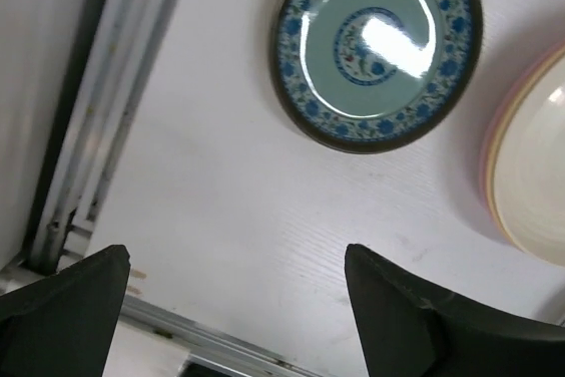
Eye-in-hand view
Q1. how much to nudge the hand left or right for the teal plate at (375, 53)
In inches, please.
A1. It comes to 3.9 in right.

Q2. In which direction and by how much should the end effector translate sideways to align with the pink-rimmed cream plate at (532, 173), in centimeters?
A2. About 23.4 cm right.

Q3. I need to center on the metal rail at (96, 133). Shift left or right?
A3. Left.

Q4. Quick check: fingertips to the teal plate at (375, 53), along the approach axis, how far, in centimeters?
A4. Still 19.1 cm.

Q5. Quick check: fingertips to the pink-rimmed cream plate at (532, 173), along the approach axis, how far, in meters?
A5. Around 0.136 m forward.

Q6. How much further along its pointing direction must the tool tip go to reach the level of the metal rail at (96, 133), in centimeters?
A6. 19.7 cm ahead.

